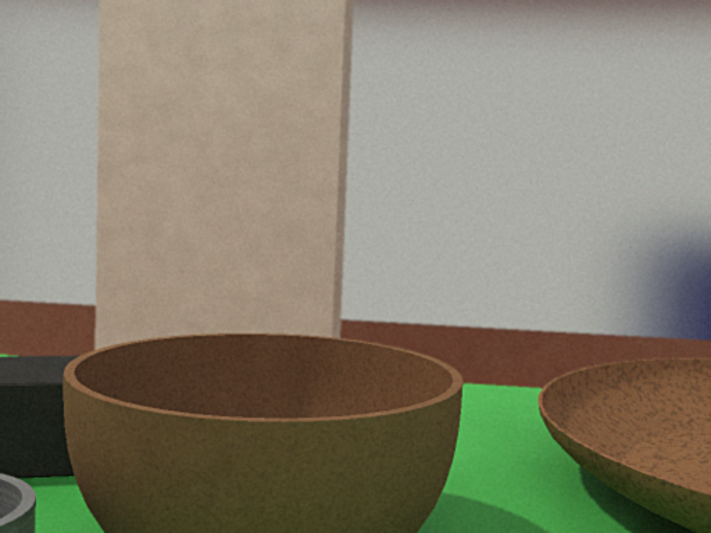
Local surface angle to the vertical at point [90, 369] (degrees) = 0
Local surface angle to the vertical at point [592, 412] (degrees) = 56
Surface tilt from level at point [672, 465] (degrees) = 0
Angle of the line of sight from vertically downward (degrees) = 84
